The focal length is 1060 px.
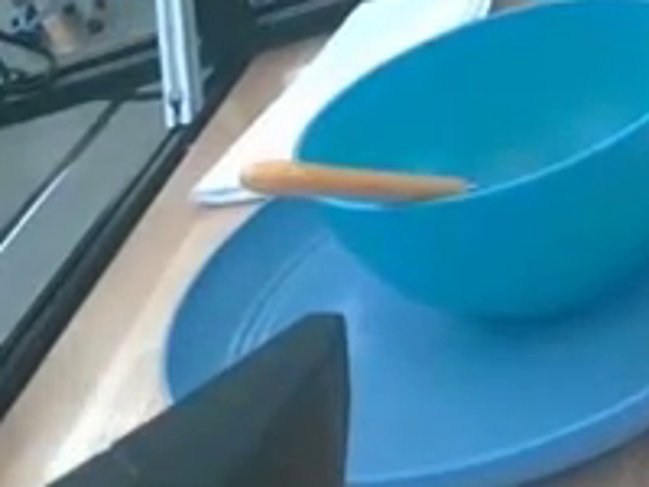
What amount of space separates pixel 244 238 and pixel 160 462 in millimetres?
385

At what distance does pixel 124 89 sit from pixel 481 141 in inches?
18.44

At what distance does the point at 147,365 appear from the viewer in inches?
18.75

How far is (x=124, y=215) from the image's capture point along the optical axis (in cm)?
63.8

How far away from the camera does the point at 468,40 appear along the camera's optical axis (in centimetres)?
39.6

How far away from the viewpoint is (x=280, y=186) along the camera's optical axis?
0.888ft

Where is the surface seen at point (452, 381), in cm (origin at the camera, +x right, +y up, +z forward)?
(4.5, -4.7, 36.2)

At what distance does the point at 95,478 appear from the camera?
0.076m

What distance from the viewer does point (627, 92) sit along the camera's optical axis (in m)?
0.368

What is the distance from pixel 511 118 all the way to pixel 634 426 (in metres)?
0.156

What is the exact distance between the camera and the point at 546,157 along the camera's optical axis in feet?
1.320

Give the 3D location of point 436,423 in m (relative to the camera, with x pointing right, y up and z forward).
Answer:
(0.038, -0.059, 0.347)

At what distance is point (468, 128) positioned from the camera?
0.404 metres

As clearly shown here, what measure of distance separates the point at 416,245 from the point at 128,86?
56.5 centimetres

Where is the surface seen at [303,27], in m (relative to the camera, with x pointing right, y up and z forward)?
(-0.013, 0.159, 0.790)

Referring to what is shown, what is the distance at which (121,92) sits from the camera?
2.692ft

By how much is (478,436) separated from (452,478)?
0.157 feet

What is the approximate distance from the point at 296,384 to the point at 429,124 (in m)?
0.320
